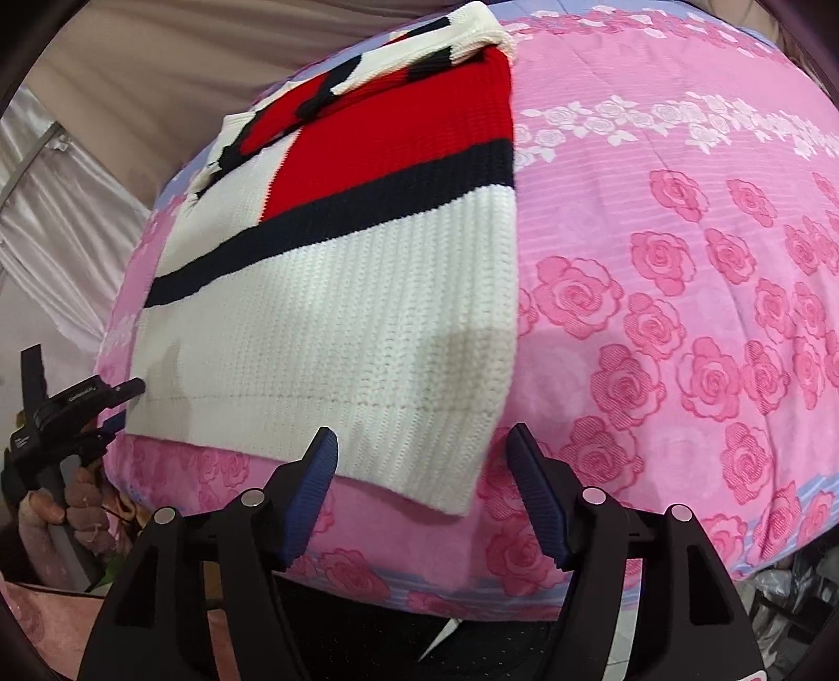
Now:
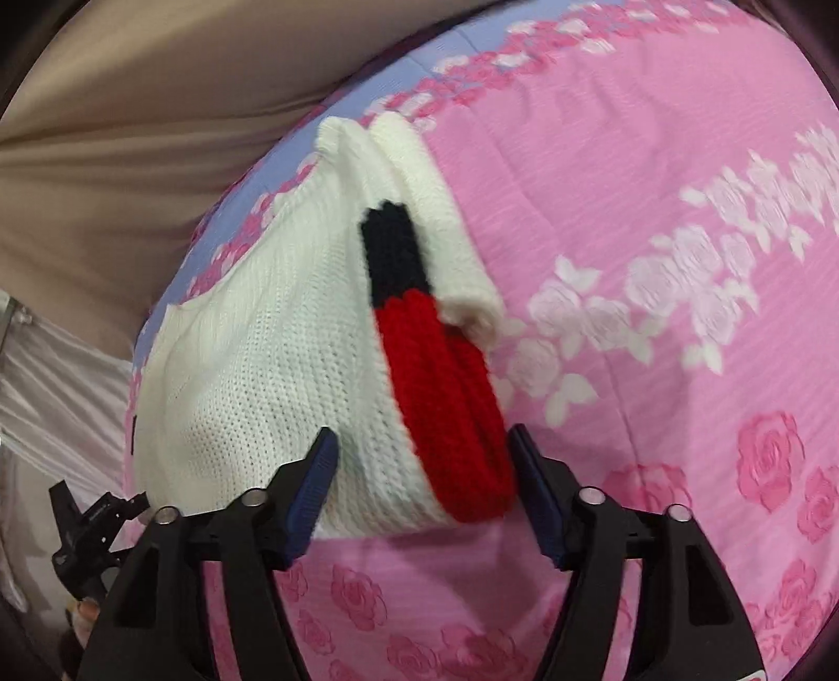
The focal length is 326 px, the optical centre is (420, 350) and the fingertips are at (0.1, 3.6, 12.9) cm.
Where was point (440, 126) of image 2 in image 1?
[535, 39]
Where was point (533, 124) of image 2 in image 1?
[601, 51]
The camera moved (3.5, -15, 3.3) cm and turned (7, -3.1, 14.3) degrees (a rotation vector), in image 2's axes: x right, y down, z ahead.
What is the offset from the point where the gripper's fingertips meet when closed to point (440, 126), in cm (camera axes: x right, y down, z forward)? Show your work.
In image 1: (535, 39)
Lens distortion: too large to triangulate
Estimated depth ≈ 20.6 cm
Right of the camera ≈ 1.5 cm
Down from the camera ≈ -17.2 cm
Offset = (right, down, depth) − fingertips = (1.5, -17.2, 20.6) − (0.1, 3.6, 12.9) = (1.4, -20.8, 7.7) cm
Between the fingers? no
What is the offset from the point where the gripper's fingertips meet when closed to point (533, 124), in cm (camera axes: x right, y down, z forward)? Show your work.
In image 1: (601, 51)
Lens distortion: too large to triangulate
Estimated depth ≈ 15.9 cm
Right of the camera ≈ 7.0 cm
Down from the camera ≈ -14.2 cm
Offset = (right, down, depth) − fingertips = (7.0, -14.2, 15.9) − (0.1, 3.6, 12.9) = (6.9, -17.8, 3.0) cm
Between the fingers? no
